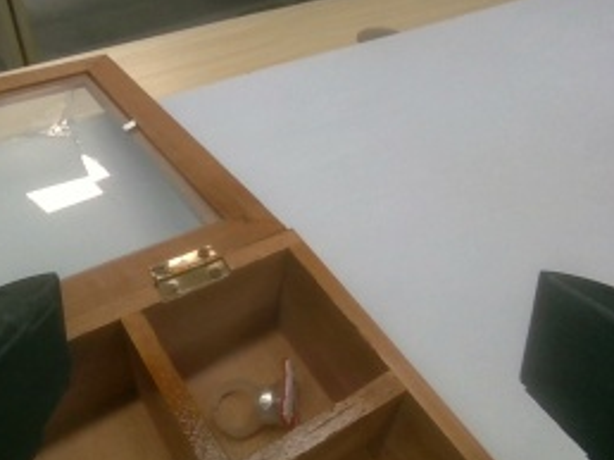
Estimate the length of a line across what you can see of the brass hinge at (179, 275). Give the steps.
Physical size ≈ 2.5 cm
Opposite edges: (156, 285), (222, 259)
Size in pixels = sqrt((222 - 156)^2 + (285 - 259)^2) = 71 px
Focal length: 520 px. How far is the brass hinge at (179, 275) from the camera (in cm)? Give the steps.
Depth = focal length * physical size / size in pixels = 520 * 2.5 / 71 = 18.3 cm
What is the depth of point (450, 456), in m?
0.15
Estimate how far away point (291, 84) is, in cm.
33.6
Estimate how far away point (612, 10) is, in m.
0.45
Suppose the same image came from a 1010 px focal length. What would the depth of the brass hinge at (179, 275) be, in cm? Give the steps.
Depth = focal length * physical size / size in pixels = 1010 * 2.5 / 71 = 35.6 cm
